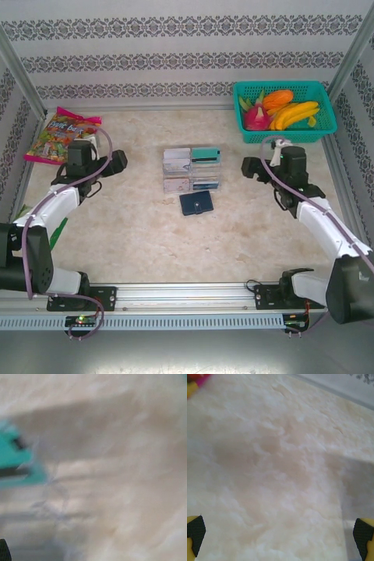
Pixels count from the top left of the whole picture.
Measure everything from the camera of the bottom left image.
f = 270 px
The surface at (27, 416) is it farther from camera than the surface at (183, 497)? yes
I want to know how far the surface at (58, 500) is from the camera. Use meters. Reply in plain English. The surface at (58, 500) sits about 0.310 meters away.
How far into the scene is the surface at (77, 403), counting from the camera (meters)? Reply in plain English. It's about 0.357 meters away.
How far are the surface at (175, 505) and the surface at (27, 416) from each other (meters)? Reply in plain English. They're about 0.242 meters apart.
Let me know the depth of the surface at (175, 505). Use meters. Reply in plain English. Roughly 0.248 meters.
Please estimate how far the surface at (58, 500) lies from the surface at (77, 403). Use meters. Reply in plain English. About 0.129 meters apart.
